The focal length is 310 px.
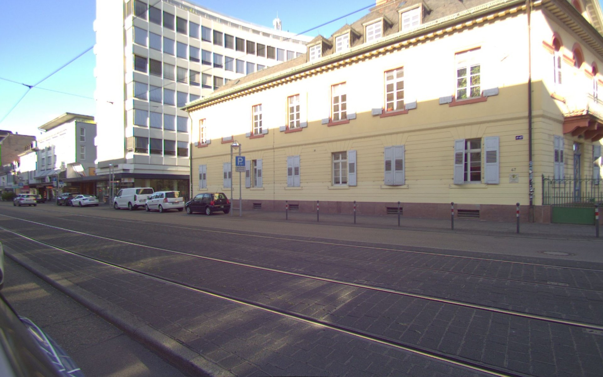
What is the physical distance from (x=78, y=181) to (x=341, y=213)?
41.9m

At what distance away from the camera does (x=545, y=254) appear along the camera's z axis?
269 inches

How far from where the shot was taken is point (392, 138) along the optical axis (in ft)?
54.6

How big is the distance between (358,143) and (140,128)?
100ft

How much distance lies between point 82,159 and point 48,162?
1748cm

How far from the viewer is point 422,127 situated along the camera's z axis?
15580 mm

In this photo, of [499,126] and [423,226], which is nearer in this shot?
[423,226]

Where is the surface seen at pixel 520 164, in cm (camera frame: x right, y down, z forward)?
(935, -92, 1312)

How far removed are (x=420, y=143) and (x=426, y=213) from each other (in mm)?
3445

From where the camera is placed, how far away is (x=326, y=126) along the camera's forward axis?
19327mm

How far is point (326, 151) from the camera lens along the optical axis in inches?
759

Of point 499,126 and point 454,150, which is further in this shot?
point 454,150

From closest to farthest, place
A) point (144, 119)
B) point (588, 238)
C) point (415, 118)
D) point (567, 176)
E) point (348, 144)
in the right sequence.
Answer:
point (588, 238)
point (567, 176)
point (415, 118)
point (348, 144)
point (144, 119)

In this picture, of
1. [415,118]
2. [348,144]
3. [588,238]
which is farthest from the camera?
[348,144]

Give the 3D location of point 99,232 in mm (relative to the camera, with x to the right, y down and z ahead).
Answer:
(-7340, 1607, 11659)

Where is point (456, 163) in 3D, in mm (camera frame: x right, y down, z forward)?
(7443, -1068, 14582)

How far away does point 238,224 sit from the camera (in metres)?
15.3

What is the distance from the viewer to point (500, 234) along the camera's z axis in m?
10.4

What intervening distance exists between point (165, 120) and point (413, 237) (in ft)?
125

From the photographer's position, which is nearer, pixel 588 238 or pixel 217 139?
pixel 588 238

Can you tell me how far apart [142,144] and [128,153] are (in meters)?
2.17

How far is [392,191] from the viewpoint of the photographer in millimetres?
16639

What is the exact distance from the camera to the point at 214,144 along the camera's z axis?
26.6m
